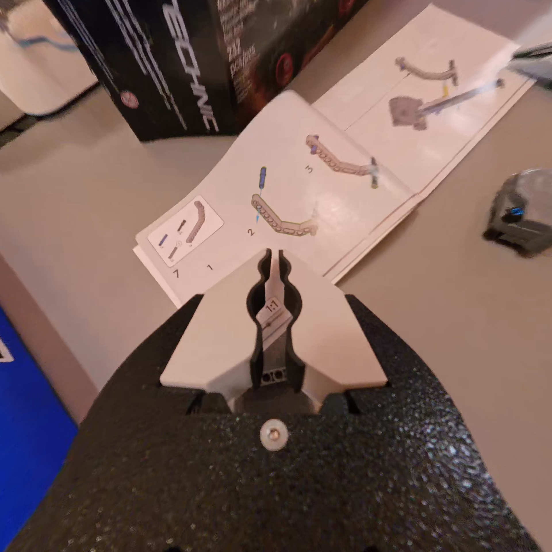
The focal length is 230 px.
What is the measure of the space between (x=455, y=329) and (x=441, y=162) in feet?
0.428

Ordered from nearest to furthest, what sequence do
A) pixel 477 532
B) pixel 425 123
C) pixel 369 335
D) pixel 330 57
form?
1. pixel 477 532
2. pixel 369 335
3. pixel 425 123
4. pixel 330 57

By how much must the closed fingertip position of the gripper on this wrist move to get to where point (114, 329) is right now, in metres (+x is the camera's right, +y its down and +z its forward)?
(-0.115, 0.053, 0.013)

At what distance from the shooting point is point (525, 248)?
0.513ft

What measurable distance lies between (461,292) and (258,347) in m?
0.158

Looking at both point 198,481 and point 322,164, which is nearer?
point 198,481

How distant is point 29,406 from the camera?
13.3cm

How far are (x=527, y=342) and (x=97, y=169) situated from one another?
0.350 meters

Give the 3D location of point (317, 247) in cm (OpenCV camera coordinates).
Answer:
(2.8, -1.9, 15.7)

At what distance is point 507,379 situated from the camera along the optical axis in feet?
0.471

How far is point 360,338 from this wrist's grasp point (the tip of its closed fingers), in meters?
0.088

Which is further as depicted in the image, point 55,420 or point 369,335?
point 55,420

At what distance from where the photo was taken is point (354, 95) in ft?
0.680

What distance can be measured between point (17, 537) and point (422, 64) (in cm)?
34.8

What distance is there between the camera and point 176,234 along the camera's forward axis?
7.16 inches

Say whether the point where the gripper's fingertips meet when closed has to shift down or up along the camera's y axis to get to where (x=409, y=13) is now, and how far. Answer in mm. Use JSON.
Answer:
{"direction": "up", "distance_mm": 251}

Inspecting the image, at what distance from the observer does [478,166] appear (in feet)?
0.605

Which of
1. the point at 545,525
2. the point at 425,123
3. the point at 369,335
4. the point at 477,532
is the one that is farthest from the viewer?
the point at 425,123

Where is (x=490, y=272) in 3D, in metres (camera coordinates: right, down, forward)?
(0.150, -0.003, 0.162)

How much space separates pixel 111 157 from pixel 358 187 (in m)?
0.213

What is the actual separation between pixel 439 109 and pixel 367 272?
16.3 cm

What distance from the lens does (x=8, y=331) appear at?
0.529 ft

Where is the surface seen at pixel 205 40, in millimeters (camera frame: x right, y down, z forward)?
(-43, -142, 140)

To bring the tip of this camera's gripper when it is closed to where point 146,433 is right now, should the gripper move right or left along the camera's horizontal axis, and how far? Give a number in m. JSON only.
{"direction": "left", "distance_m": 0.030}

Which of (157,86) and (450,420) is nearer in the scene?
(450,420)

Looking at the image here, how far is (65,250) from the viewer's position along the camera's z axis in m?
0.184

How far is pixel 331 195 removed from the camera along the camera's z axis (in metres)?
0.156
